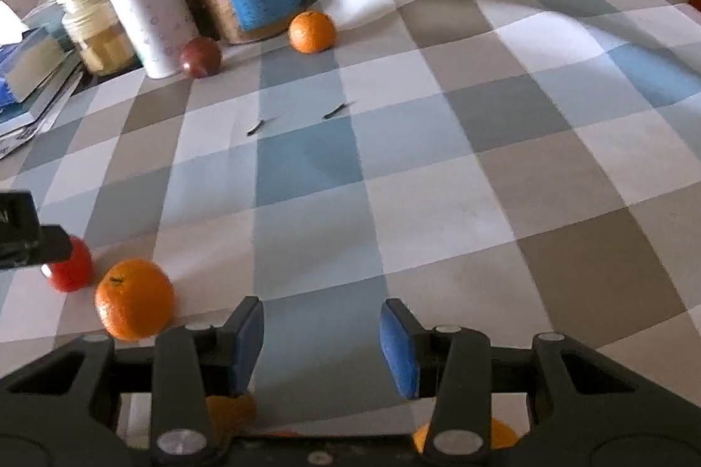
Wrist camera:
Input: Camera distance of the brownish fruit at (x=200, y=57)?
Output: approximately 389 mm
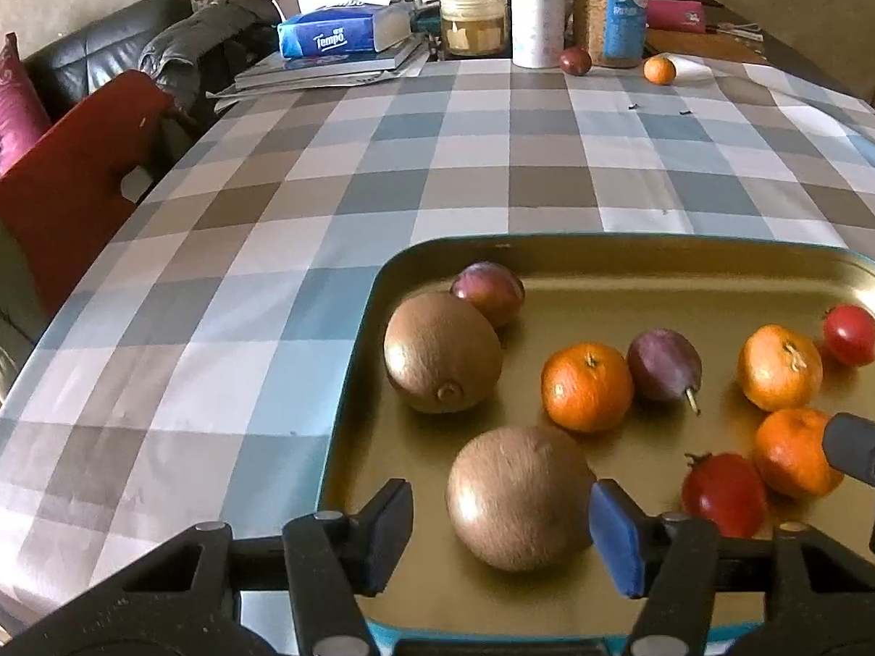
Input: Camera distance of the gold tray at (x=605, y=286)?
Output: approximately 308 mm
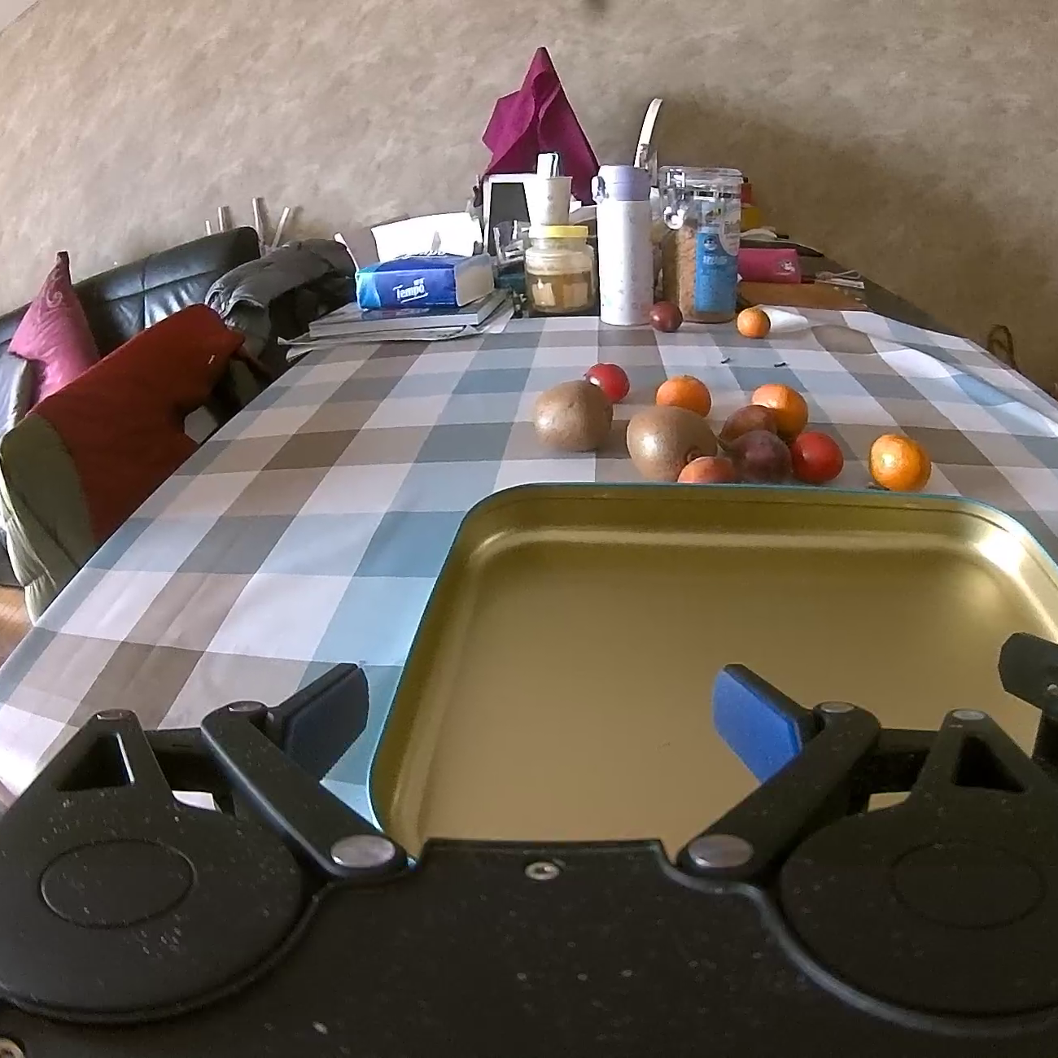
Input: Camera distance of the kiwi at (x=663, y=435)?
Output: approximately 358 mm
